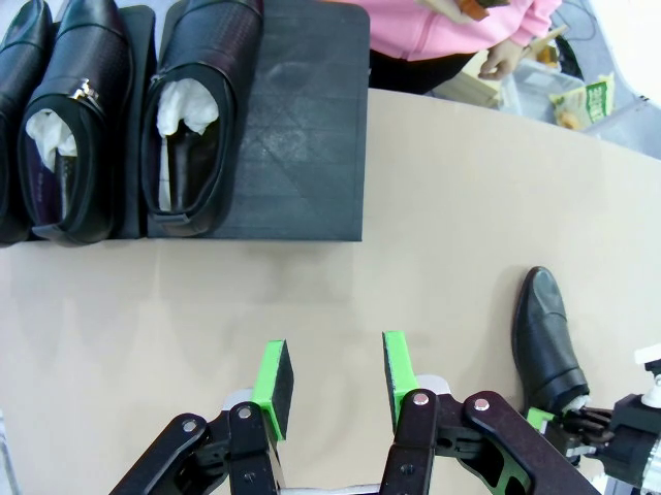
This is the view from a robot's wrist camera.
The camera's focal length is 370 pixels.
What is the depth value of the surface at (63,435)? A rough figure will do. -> Depth: 347 millimetres.
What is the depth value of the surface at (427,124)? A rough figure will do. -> Maybe 462 millimetres.
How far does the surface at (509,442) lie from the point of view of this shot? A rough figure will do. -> Estimated at 82 millimetres.
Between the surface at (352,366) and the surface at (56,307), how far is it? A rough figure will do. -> About 369 millimetres.
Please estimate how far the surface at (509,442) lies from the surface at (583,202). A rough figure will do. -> 553 millimetres
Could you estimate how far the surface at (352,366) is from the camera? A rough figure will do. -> 416 millimetres from the camera.
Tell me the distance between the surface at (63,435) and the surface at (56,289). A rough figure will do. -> I'd say 190 millimetres.
